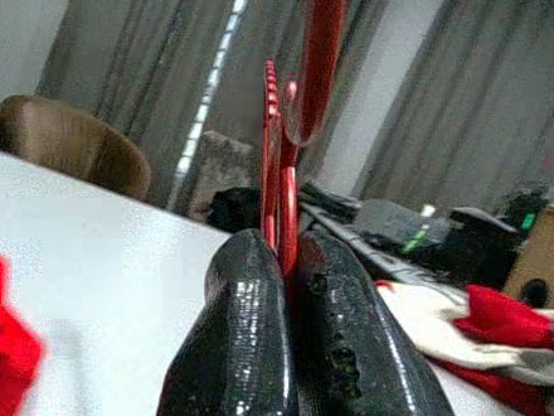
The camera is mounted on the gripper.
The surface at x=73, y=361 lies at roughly 36.2 centimetres from the camera.
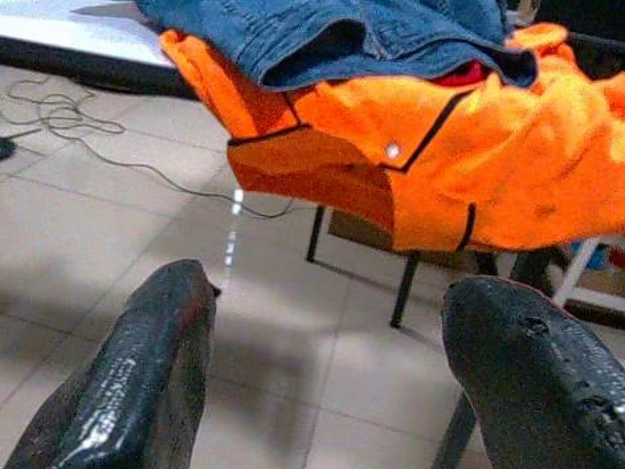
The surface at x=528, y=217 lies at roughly 45.4 centimetres from the camera.
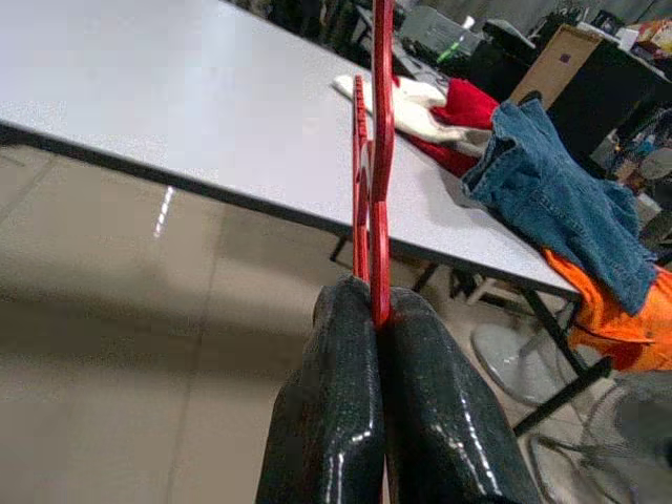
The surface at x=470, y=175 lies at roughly 62.4 centimetres from the camera.
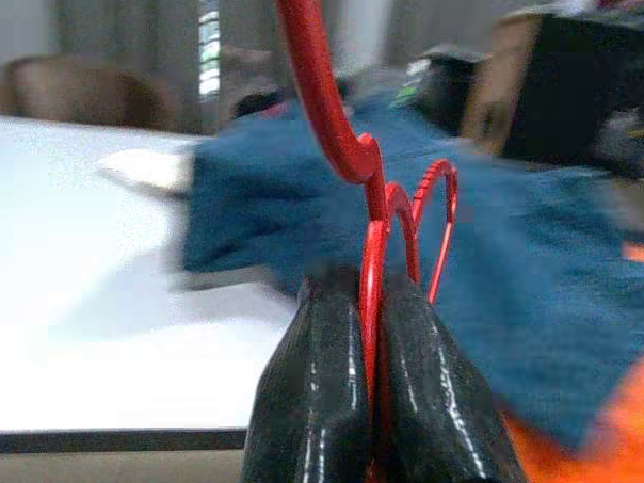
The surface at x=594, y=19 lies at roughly 97.9 centimetres from the camera.
